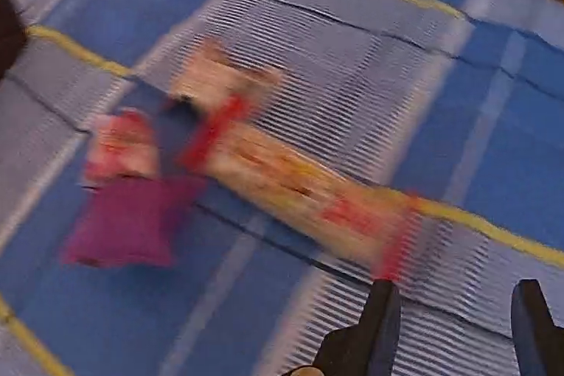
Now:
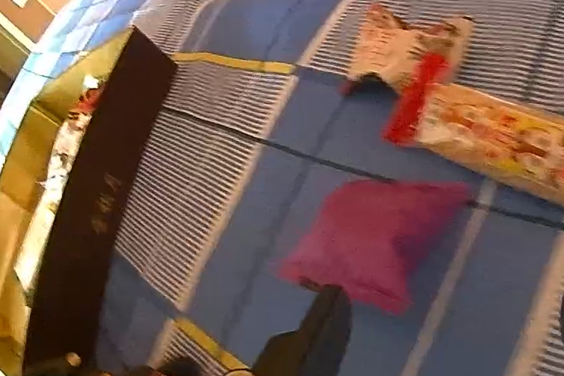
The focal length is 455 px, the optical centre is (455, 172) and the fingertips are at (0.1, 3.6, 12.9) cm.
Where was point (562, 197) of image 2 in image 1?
[320, 235]
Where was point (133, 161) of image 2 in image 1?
out of view
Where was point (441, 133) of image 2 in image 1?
[227, 162]
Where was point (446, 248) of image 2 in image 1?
[211, 262]
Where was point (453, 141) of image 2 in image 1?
[235, 171]
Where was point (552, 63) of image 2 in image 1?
[341, 125]
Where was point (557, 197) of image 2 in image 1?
[316, 235]
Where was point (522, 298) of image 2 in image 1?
[268, 319]
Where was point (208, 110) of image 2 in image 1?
[45, 89]
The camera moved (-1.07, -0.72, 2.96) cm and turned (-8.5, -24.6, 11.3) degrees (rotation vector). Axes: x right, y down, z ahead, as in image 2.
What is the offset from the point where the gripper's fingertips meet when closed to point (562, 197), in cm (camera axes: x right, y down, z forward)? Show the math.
In image 1: (320, 235)
Lens distortion: too large to triangulate
Depth by eye ≈ 15.7 cm
Right of the camera = (x - centre x) · depth / focal length = (562 - 455) · 15.7 / 455 = 3.7 cm
Down from the camera = (y - centre y) · depth / focal length = (197 - 172) · 15.7 / 455 = 0.9 cm
From the fingertips = (right, down, depth) - fingertips = (3.7, 0.9, 15.7) - (0.1, 3.6, 12.9) = (3.6, -2.7, 2.8) cm
Is that point where the fingertips would close? no
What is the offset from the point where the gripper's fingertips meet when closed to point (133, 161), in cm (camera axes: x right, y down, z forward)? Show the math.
In image 1: out of view, so can't triangulate
Depth by eye ≈ 26.2 cm
Right of the camera ≈ -22.7 cm
Down from the camera ≈ -0.8 cm
From the fingertips = (right, down, depth) - fingertips = (-22.7, -0.8, 26.2) - (0.1, 3.6, 12.9) = (-22.8, -4.4, 13.3) cm
Is that point where the fingertips would close? no
